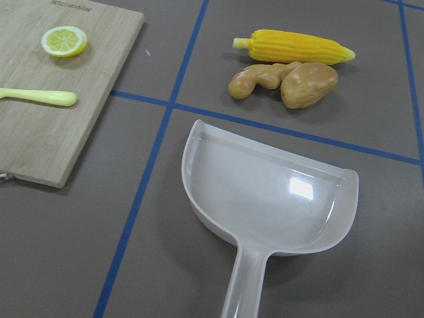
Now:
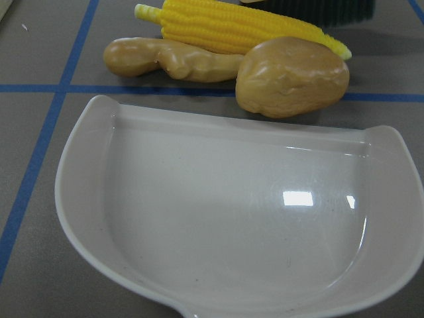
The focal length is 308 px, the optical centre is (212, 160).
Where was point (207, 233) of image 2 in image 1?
[243, 209]
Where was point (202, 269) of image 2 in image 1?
[237, 226]
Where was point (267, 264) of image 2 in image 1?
[271, 232]
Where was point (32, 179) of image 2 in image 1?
[153, 160]
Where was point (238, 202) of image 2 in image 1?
[262, 196]
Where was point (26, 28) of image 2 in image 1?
[149, 54]
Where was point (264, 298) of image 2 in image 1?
[266, 247]
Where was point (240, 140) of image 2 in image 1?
[270, 160]
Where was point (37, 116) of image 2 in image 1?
[155, 121]
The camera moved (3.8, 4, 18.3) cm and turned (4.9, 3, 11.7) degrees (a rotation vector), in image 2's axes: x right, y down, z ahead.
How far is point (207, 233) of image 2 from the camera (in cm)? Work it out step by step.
In image 1: (243, 209)
Lens distortion: small
Corrected for the turn = (243, 209) rotated by (-4.9, -3, -11.7) degrees = (239, 230)
Parallax in x = 239 - 207 = 32 px
Pixels from centre = 239 - 212 = 27 px
Depth = (focal length · move right - pixels from centre · move ahead) / parallax = (308 · 3.8 - 27 · 18.3) / 32 = (1170.4 - 494.1) / 32 = 676.3 / 32 = 21.1 cm
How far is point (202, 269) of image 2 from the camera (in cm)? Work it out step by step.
In image 1: (237, 226)
Lens distortion: small
Corrected for the turn = (237, 226) rotated by (-4.9, -3, -11.7) degrees = (237, 249)
Parallax in x = 237 - 202 = 35 px
Pixels from centre = 237 - 212 = 25 px
Depth = (focal length · move right - pixels from centre · move ahead) / parallax = (308 · 3.8 - 25 · 18.3) / 35 = (1170.4 - 457.5) / 35 = 712.9 / 35 = 20.4 cm
